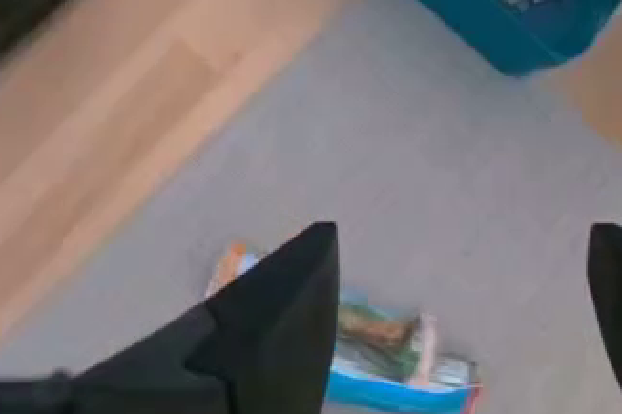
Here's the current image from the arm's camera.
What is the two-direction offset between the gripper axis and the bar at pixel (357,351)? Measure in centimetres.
3cm to the left and 16cm down
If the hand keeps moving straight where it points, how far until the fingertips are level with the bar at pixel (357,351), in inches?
7in
